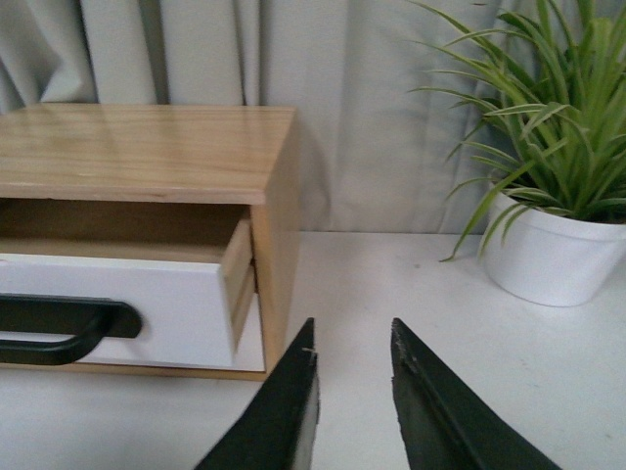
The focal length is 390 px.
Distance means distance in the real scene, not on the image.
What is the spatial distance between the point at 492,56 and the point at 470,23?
0.057 metres

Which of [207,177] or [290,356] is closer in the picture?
[290,356]

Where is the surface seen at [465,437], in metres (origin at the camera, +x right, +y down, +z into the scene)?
(0.024, 0.032, 0.062)

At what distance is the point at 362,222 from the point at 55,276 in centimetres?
46.4

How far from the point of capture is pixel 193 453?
1.061 feet

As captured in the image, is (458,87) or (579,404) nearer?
(579,404)

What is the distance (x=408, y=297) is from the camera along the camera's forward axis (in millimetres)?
501

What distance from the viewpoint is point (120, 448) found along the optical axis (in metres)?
0.328

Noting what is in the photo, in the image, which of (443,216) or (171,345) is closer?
(171,345)

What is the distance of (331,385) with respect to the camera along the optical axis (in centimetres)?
37.9

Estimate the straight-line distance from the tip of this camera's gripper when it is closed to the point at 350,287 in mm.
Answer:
420

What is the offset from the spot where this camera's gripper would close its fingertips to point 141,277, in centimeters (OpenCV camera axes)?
(-10.5, -0.1, 11.8)

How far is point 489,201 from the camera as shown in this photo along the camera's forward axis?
0.474 metres

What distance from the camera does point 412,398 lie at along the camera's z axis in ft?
0.263

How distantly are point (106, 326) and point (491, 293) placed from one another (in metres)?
0.450

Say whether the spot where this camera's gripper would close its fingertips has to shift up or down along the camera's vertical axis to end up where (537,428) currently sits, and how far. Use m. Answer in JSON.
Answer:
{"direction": "down", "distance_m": 0.147}

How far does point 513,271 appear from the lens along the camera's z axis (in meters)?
0.489

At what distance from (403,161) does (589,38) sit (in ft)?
0.808

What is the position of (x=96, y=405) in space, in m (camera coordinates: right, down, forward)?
(-0.203, 0.156, 0.362)

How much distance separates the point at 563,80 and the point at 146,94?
509 millimetres

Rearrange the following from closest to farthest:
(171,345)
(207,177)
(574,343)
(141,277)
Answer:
(141,277)
(171,345)
(207,177)
(574,343)

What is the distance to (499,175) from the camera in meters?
0.506

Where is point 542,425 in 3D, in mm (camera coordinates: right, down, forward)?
(207, 167, 348)

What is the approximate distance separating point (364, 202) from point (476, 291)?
0.207 m

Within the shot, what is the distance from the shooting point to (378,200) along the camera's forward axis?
601 millimetres

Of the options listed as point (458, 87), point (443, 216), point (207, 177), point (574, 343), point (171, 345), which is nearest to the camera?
point (171, 345)

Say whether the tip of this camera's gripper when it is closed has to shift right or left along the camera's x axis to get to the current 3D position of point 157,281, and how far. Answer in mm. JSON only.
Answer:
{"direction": "left", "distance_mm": 96}
